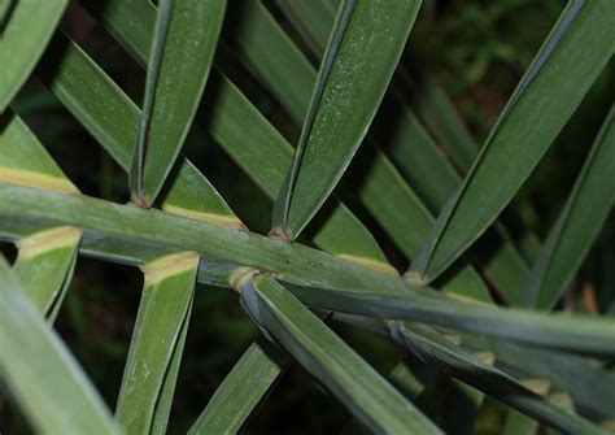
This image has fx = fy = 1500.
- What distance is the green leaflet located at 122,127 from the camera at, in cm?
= 58.0
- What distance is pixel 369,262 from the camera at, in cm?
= 67.7
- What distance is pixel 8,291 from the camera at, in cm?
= 46.6
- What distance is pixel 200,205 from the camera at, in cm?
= 59.6
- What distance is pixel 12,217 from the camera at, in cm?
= 53.1
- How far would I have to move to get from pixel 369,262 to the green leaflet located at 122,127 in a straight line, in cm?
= 15.0
